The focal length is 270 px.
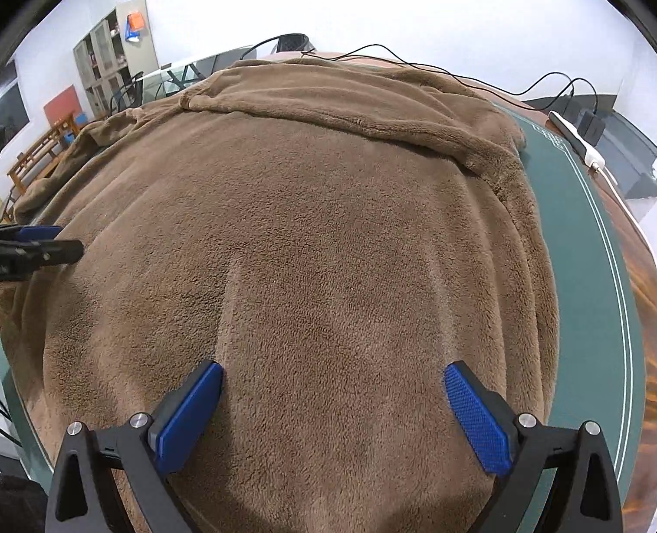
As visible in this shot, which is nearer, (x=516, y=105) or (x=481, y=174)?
(x=481, y=174)

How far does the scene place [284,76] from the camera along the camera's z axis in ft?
0.983

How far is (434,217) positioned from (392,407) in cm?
11.4

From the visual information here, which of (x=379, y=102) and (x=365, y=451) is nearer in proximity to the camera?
(x=365, y=451)

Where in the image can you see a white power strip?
(577, 142)

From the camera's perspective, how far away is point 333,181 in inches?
6.96

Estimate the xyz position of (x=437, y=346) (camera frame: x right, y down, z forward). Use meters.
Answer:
(0.050, 0.036, 0.112)

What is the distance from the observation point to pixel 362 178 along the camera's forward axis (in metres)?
0.179

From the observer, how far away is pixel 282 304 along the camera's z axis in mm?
125

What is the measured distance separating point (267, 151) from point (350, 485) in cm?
23.0

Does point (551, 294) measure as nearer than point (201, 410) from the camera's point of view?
No

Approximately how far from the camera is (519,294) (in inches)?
4.76

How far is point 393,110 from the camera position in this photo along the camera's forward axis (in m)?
0.227

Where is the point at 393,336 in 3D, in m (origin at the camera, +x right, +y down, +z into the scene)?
(0.030, 0.032, 0.116)

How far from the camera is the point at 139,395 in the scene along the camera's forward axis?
9.6 cm

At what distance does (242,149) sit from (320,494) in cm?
24.4

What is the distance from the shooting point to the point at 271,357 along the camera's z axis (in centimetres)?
11.0

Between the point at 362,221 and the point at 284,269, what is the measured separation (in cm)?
5.4
